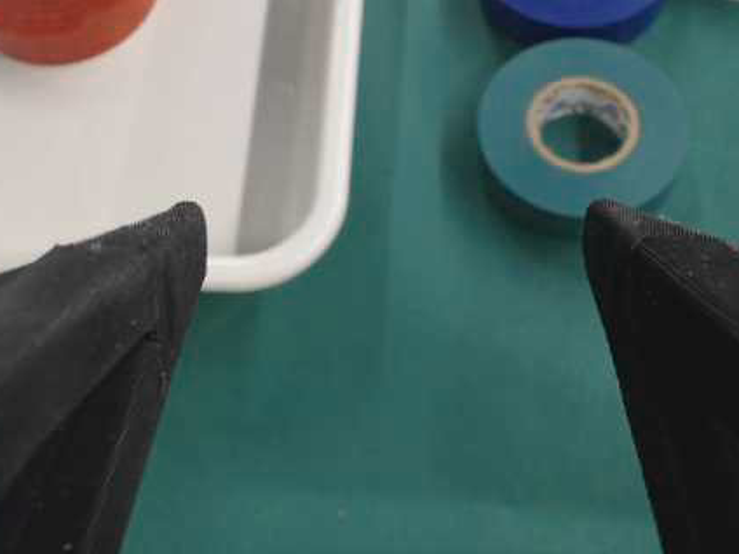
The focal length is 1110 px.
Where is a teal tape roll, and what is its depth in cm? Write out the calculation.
Pixel: (589, 89)
Edge pixels: (483, 157), (680, 98)
Size in the image = √((680 − 483)² + (157 − 98)²) = 206 px
Actual size ≈ 7.1 cm
Distance = focal length × actual size / size in the image = 1110 × 7.1 / 206 = 38.3 cm
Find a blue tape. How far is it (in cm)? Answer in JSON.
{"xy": [535, 6], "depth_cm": 39.8}
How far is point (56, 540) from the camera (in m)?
0.123
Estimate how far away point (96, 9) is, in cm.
40.2
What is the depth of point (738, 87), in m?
0.399
